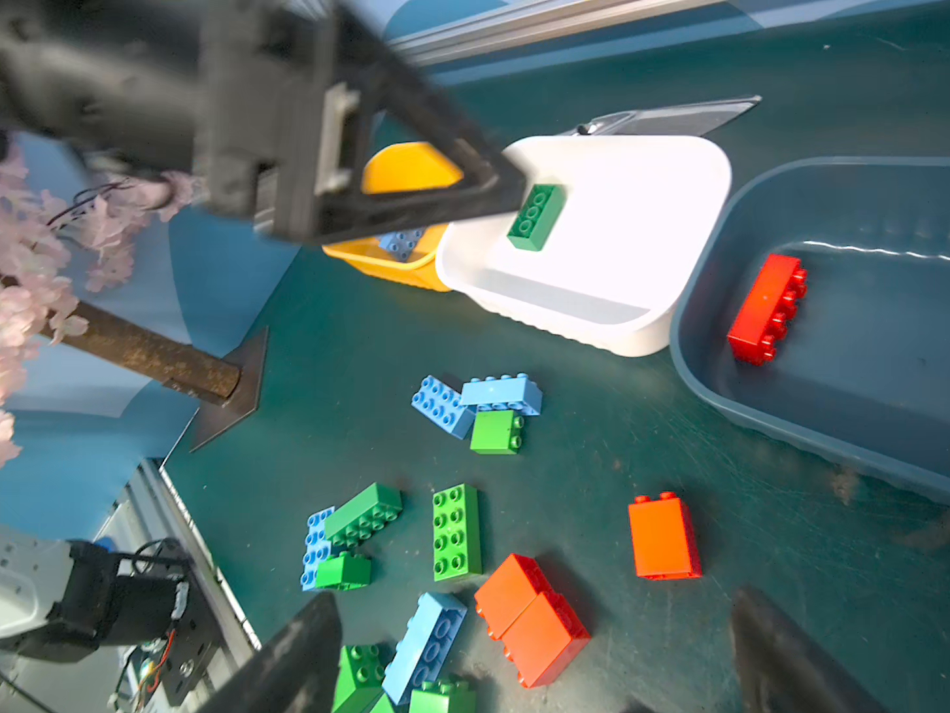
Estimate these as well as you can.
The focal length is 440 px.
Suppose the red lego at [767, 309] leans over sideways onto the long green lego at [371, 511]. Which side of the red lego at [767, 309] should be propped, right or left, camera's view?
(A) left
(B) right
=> A
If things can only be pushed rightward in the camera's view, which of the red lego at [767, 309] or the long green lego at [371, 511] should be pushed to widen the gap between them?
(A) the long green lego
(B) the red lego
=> B
